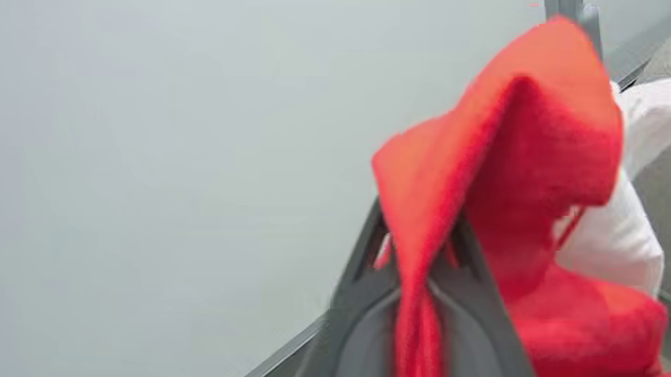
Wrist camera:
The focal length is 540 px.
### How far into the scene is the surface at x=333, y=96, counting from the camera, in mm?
About 544 mm.

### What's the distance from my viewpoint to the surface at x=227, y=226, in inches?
About 21.2 in.

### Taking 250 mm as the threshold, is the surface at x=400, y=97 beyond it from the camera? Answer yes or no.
Yes.

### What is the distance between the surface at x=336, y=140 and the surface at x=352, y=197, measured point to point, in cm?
About 7.8 cm.

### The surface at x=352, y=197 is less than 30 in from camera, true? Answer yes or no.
Yes.

